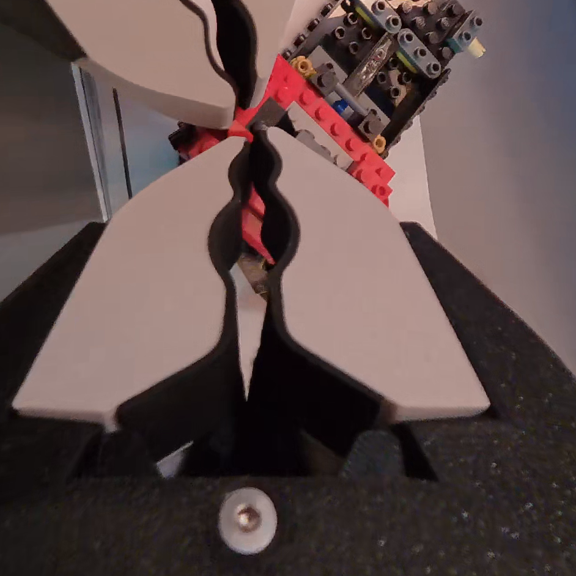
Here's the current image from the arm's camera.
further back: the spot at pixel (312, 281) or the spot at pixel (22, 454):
the spot at pixel (312, 281)
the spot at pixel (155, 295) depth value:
8.1 cm
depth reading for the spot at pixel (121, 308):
7.8 cm
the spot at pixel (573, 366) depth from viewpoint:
25.9 cm
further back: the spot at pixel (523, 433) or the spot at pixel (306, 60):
the spot at pixel (306, 60)
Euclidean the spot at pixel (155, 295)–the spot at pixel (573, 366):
23.9 cm
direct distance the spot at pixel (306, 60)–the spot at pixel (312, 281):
10.9 cm
